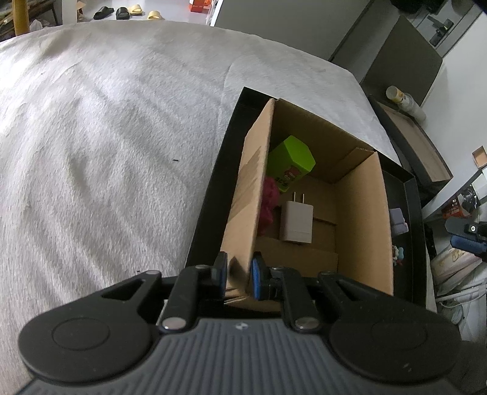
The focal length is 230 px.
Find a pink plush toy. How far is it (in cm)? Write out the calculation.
Pixel: (269, 203)
Edges: (266, 229), (273, 178)
Apparent size = √((273 − 266)² + (229 − 178)²) = 51 px
Real size ≈ 5.7 cm
Depth = focal length × real size ÷ apparent size = 230 × 5.7 ÷ 51 = 25.7 cm
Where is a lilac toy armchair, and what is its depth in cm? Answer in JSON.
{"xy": [397, 221], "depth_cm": 29.4}
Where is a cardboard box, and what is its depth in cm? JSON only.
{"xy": [362, 219], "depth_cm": 23.1}
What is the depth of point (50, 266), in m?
0.164
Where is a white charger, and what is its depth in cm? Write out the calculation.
Pixel: (296, 223)
Edges: (295, 242), (297, 201)
Apparent size = √((297 − 295)² + (242 − 201)²) = 41 px
Real size ≈ 4.7 cm
Depth = focal length × real size ÷ apparent size = 230 × 4.7 ÷ 41 = 26.4 cm
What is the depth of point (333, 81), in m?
0.518
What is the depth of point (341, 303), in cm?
6.5
